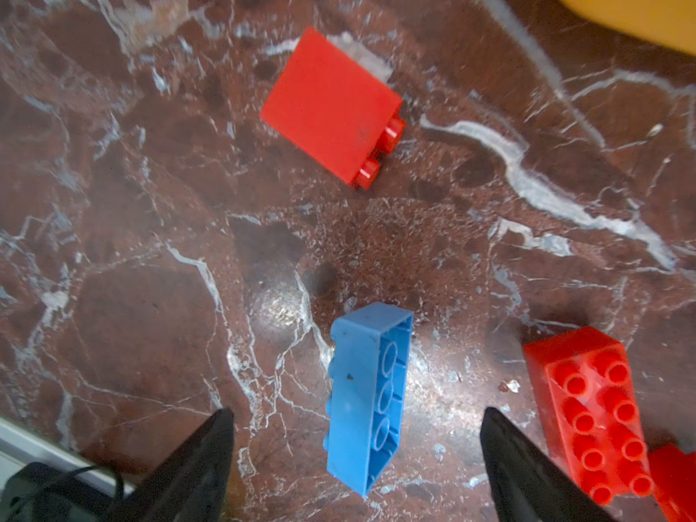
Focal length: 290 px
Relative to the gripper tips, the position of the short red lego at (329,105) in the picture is higher.
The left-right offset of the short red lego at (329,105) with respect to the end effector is 0.7 cm to the left.
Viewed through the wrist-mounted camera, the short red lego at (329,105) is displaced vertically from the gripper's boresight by 8.7 cm up.
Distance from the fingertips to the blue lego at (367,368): 2.2 cm.
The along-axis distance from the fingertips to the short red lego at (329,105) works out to 4.8 cm.
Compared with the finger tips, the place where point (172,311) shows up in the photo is higher.
